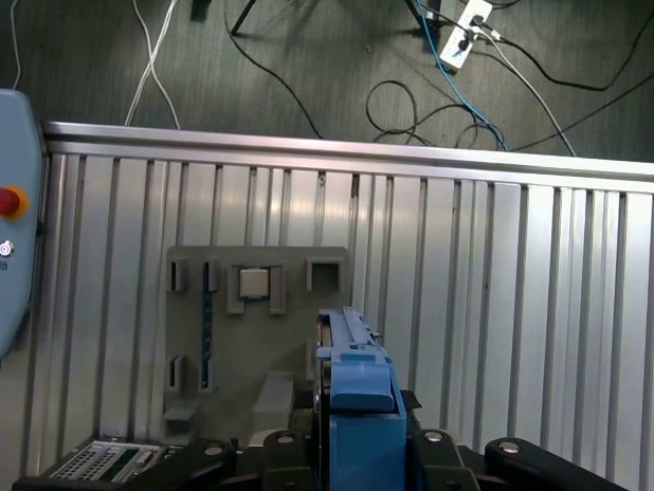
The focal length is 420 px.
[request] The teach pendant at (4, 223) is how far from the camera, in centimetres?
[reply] Approximately 44.6 cm.
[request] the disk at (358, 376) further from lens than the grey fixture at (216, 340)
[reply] Nope.
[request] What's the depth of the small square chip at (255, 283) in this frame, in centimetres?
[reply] Roughly 46.7 cm from the viewpoint.
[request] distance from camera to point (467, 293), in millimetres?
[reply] Maybe 491 mm.
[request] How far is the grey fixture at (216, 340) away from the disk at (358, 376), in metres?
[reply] It comes to 0.377 m.
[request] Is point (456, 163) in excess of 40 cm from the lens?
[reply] Yep.
